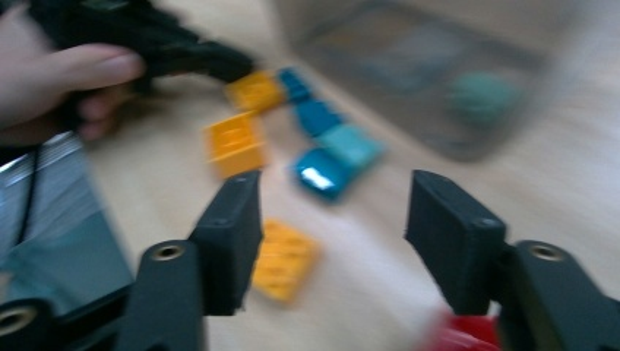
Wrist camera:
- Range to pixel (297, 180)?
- About 185 millimeters from the camera.
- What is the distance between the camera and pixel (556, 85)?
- Roughly 203 millimeters.
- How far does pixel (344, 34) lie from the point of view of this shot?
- About 275 millimeters from the camera.
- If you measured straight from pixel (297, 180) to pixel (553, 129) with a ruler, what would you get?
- About 153 millimeters, straight-line.
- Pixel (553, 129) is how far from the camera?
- Roughly 185 millimeters.
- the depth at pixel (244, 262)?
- 81 millimeters from the camera.
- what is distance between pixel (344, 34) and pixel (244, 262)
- My estimate is 247 millimeters.
